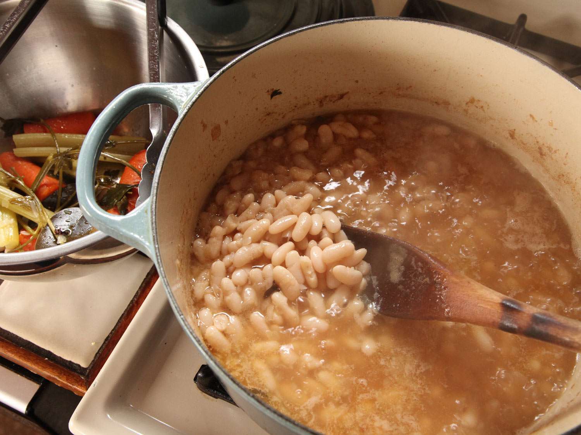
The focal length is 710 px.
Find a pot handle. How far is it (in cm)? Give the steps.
Position in the image: (94, 146)
Endpoints: (106, 233), (145, 83)
Apparent size = sqrt((145 - 106)^2 + (233 - 83)^2) = 155 px
True size ≈ 9.7 cm
Distance = focal length * true size / apparent size = 710 * 9.7 / 155 = 44.4 cm
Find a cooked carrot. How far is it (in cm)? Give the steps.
Position in the image: (64, 124)
Endpoints: (24, 128), (94, 120)
Apparent size = sqrt((94 - 24)^2 + (128 - 120)^2) = 70 px
True size ≈ 6.9 cm
Distance = focal length * true size / apparent size = 710 * 6.9 / 70 = 70.0 cm
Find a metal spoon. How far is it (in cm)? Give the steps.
Position in the image: (64, 228)
Endpoints: (36, 243), (84, 217)
Apparent size = sqrt((84 - 36)^2 + (243 - 217)^2) = 55 px
True size ≈ 4.6 cm
Distance = focal length * true size / apparent size = 710 * 4.6 / 55 = 59.4 cm
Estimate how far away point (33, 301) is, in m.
0.601
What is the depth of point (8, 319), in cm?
59.2
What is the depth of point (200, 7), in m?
0.694
